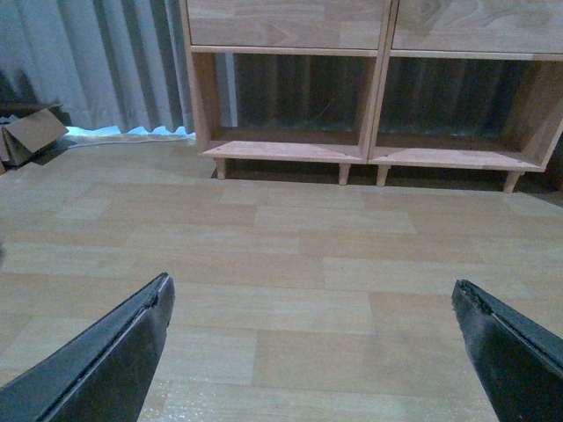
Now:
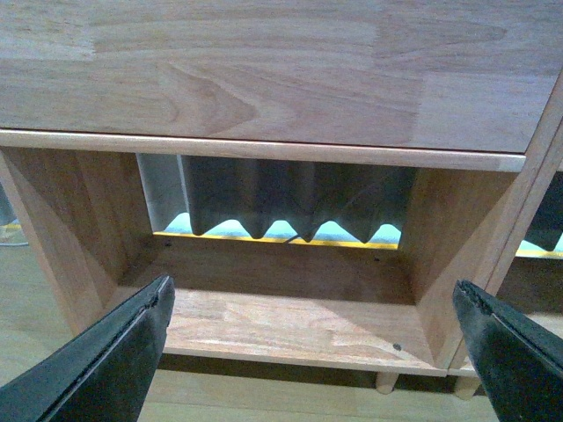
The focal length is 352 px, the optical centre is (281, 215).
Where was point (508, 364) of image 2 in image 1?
on the gripper
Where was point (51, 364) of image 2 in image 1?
on the gripper
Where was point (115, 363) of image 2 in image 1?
on the gripper
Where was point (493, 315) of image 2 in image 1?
on the gripper
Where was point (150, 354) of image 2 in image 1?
on the gripper
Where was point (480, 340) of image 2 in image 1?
on the gripper
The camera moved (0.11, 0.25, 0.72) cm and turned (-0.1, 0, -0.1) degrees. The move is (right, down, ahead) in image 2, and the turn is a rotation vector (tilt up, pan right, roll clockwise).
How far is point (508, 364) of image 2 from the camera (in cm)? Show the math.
Match in image 1: it moves with the camera, so can't triangulate
Estimated depth ~ 8.0 cm
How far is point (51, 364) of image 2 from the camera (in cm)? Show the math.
Match in image 1: it moves with the camera, so can't triangulate
Estimated depth ~ 6.6 cm
